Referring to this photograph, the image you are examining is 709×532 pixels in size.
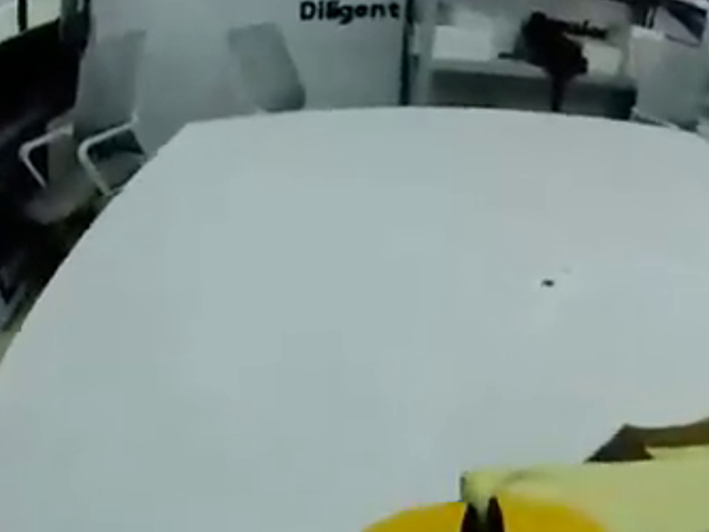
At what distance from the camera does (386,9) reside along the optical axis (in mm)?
2140

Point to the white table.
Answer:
(337, 277)

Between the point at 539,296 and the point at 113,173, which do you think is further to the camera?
the point at 113,173

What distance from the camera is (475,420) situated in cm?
24.1

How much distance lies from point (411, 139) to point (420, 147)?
4.1 centimetres

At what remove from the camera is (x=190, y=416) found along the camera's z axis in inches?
10.15

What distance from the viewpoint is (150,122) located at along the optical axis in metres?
2.080

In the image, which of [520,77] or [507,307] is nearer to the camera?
[507,307]

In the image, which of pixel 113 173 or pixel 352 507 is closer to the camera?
pixel 352 507

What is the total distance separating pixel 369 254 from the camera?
1.303ft

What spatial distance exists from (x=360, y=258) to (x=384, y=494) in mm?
221

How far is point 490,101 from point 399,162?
179.7 cm

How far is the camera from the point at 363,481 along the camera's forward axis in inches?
8.47

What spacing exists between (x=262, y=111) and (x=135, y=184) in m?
1.035

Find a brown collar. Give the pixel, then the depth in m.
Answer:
[688,430], 0.206 m

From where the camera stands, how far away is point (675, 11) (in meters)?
2.011

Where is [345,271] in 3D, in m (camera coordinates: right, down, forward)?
(-0.007, 0.004, 0.377)

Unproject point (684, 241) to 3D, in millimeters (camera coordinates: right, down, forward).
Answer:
(358, -34, 400)

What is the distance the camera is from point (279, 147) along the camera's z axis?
660 millimetres
